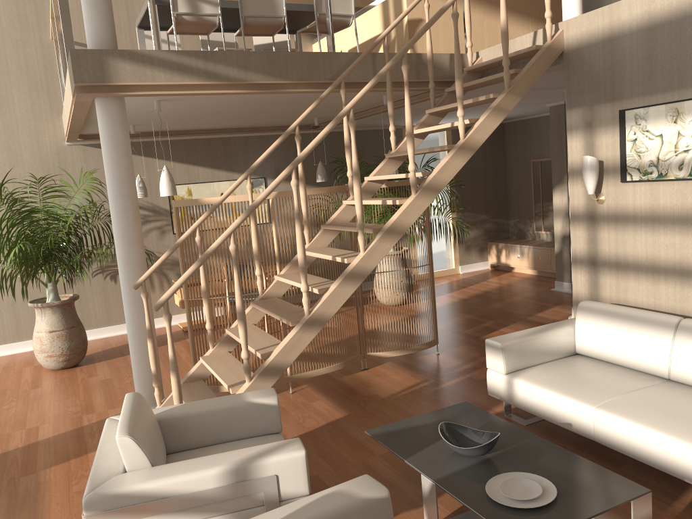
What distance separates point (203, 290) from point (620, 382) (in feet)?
9.21

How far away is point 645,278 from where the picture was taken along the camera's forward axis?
4078 mm

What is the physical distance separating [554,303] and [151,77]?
5218 mm

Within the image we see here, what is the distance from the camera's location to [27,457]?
4106 millimetres

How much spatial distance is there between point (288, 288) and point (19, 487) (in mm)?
2176

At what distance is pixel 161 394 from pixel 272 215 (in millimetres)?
1567

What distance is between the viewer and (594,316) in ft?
12.9

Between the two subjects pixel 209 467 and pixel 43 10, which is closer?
pixel 209 467

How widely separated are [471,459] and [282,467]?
0.97 m

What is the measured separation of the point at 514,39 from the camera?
4.86 metres

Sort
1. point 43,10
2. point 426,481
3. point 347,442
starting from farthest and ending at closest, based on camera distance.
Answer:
point 43,10
point 347,442
point 426,481

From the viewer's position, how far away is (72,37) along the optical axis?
176 inches

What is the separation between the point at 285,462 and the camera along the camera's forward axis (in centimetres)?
251

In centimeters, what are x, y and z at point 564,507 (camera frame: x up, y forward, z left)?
(-101, 244, -89)

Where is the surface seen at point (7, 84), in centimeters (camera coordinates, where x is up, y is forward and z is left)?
(199, 680, 385)

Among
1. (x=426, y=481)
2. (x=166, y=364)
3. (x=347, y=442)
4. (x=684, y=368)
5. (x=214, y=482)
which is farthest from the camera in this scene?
(x=166, y=364)

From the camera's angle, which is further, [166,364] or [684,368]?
[166,364]

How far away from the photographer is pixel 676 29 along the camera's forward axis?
144 inches

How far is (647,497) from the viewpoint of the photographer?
8.21 feet

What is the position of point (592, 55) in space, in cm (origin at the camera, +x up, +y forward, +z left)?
(144, 421, -173)

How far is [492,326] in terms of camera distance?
6390 mm

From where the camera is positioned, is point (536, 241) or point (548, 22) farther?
point (536, 241)

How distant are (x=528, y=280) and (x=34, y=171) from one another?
6.66 metres
